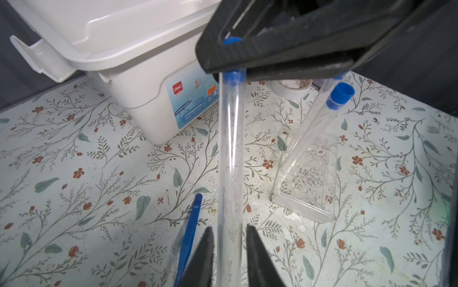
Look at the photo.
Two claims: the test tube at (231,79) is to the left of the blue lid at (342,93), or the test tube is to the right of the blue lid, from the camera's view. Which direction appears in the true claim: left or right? left
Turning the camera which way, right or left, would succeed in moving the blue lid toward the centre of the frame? right
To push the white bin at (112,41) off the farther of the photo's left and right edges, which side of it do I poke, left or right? left
